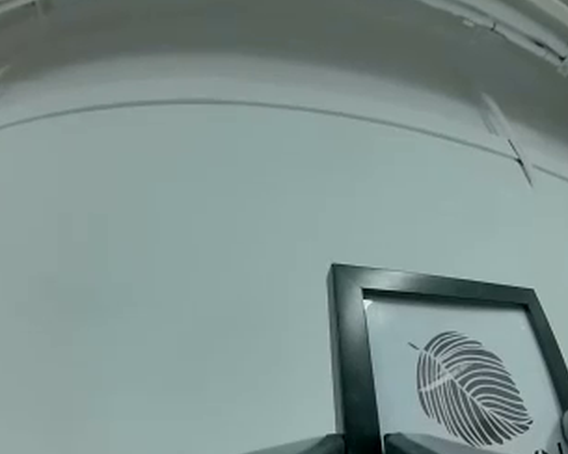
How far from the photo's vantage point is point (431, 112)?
1.079 m

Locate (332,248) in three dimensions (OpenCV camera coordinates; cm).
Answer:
(10.7, 4.6, 62.7)

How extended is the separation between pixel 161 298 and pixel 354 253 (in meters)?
0.419

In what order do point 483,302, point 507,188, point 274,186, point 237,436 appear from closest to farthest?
point 483,302, point 237,436, point 274,186, point 507,188

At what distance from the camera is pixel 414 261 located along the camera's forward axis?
613mm

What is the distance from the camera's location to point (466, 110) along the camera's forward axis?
1.155 m

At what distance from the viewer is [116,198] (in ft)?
2.319

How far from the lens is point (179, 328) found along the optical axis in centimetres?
51.4

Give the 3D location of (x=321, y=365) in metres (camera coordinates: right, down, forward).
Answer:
(0.061, 0.253, 0.470)

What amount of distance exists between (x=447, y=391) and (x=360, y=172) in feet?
2.407

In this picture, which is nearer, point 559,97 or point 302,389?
point 302,389

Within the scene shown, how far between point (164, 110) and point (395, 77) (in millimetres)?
991

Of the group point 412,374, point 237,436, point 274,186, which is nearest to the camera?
point 412,374

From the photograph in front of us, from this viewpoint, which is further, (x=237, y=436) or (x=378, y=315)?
(x=237, y=436)

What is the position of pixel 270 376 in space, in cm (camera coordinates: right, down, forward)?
(-3.3, 26.3, 45.9)

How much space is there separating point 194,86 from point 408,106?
81.0 centimetres

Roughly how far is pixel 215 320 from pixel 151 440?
0.243 meters

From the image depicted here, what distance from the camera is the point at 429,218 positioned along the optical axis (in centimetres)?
69.7

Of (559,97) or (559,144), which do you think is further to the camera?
(559,97)

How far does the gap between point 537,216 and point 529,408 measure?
3.321ft

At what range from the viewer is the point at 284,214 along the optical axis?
26.75 inches

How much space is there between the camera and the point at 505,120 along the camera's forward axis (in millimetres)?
1121

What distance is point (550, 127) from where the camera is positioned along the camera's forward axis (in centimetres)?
130.0
